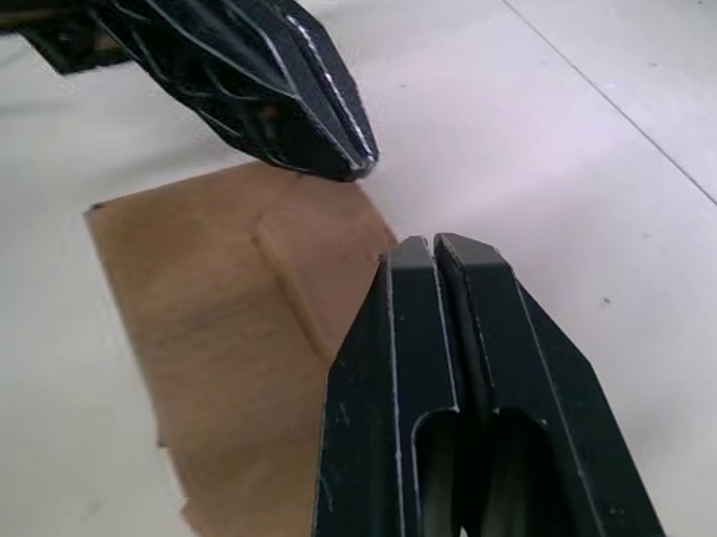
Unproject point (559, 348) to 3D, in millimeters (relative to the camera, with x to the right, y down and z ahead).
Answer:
(24, 10, 68)

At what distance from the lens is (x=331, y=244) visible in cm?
12.5

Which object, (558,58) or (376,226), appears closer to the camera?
(376,226)

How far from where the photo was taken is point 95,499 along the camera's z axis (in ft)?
0.485

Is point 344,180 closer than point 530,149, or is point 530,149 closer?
point 344,180

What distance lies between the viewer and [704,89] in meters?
0.283

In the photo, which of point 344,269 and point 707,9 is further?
point 707,9

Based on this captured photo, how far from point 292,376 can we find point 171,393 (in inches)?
0.94

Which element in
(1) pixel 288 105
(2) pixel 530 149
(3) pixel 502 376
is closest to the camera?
(3) pixel 502 376

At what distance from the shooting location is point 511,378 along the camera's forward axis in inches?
2.50

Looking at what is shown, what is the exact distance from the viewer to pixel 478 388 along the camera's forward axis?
64 mm

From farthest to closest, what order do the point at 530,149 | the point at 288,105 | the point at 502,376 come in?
1. the point at 530,149
2. the point at 288,105
3. the point at 502,376

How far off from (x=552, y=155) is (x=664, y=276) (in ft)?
0.227

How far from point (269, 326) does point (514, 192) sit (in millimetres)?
143

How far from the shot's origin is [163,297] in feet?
0.399

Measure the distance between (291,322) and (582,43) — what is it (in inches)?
10.07

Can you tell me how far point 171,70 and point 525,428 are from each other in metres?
0.098

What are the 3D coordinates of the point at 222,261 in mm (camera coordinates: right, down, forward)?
(-29, -2, 125)

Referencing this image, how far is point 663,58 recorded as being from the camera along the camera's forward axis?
295 millimetres

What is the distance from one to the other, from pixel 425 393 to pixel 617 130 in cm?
24.1

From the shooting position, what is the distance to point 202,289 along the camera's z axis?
0.122 m

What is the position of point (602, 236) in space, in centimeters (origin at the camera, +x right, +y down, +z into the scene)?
(9.6, -1.2, 22.1)

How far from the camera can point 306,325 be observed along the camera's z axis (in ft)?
0.385
